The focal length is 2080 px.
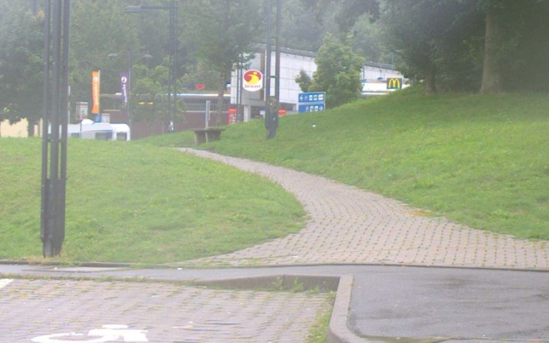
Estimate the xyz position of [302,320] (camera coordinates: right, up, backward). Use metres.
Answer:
(0.23, -1.21, -16.95)

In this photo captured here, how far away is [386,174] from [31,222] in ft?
31.5

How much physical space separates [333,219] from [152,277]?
19.8 feet

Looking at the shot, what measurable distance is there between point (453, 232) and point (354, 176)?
10.9 metres

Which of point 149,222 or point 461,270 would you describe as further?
point 149,222

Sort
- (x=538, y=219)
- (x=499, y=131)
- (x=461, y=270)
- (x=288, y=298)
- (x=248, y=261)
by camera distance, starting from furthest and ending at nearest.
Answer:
(x=499, y=131) > (x=538, y=219) > (x=248, y=261) > (x=461, y=270) > (x=288, y=298)

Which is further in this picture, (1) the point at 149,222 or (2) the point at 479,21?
(2) the point at 479,21

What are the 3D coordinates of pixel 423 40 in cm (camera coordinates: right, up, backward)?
(384, 336, -5382)

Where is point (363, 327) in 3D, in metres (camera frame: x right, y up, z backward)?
(0.63, -1.09, -14.72)

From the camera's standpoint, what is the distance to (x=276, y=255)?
2269cm

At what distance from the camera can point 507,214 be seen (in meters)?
26.2

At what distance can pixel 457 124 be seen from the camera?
39.8 metres

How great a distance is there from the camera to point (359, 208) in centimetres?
2769

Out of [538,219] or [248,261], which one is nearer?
[248,261]

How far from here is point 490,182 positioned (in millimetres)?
29550

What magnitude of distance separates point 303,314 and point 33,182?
36.9ft

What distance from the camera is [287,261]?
21.6m

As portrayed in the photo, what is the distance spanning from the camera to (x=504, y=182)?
29373 millimetres

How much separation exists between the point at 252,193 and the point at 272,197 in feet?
0.87

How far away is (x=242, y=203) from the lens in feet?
86.0

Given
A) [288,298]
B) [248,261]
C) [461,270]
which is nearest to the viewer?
[288,298]

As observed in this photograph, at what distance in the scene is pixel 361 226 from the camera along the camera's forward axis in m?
25.0

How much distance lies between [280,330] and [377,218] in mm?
10104
